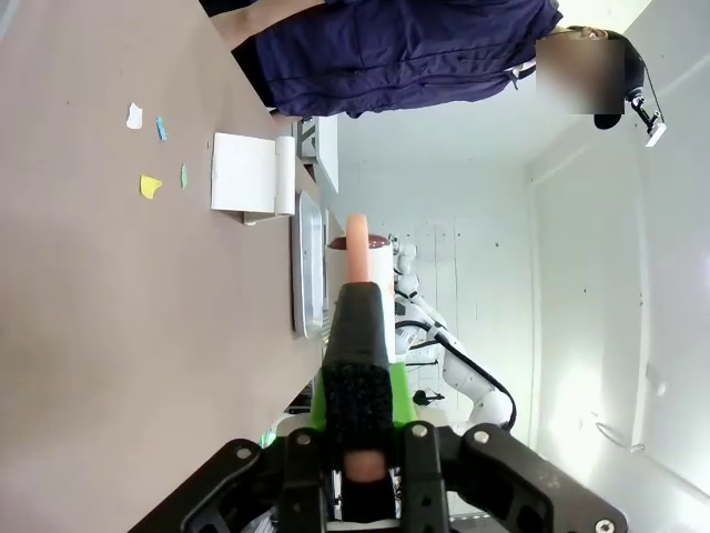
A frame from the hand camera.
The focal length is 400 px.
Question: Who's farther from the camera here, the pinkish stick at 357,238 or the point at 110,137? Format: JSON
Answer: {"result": "point at 110,137"}

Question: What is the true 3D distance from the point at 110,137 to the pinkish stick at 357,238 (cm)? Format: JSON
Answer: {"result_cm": 24.0}

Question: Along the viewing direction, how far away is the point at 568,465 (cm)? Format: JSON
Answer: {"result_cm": 277.9}

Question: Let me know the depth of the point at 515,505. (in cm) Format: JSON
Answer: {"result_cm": 8.7}

